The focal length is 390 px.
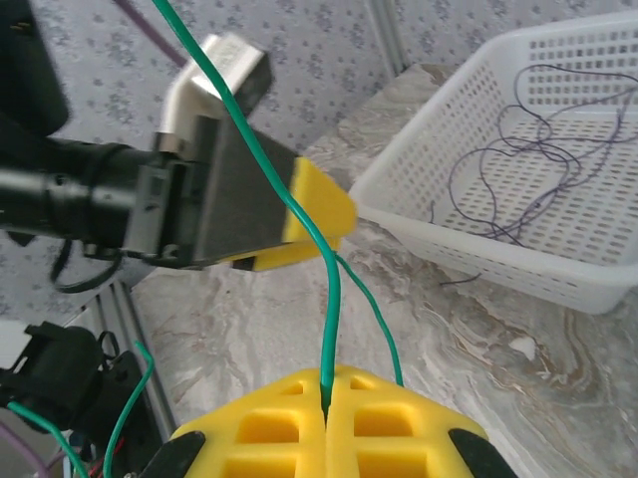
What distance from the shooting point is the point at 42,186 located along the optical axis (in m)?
0.189

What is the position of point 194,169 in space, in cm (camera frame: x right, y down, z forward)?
(-4.9, -2.7, 15.3)

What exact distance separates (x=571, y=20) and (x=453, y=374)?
1.383 feet

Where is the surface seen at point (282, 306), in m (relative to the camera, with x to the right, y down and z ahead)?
(-0.046, 0.082, 0.479)

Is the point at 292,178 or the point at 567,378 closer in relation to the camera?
the point at 292,178

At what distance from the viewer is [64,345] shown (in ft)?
1.247

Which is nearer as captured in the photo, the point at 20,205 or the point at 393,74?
the point at 20,205

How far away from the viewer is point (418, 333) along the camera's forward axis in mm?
375

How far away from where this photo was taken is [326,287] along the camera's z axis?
469mm

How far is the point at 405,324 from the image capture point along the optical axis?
388 mm

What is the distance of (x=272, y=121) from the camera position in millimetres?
760

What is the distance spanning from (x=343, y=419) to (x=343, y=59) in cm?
83.2

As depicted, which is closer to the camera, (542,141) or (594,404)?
(594,404)

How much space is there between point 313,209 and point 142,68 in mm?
589

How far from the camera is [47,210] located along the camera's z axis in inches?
7.57

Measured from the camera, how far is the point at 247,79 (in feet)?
0.692

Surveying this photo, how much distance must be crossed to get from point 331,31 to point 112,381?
2.301 ft
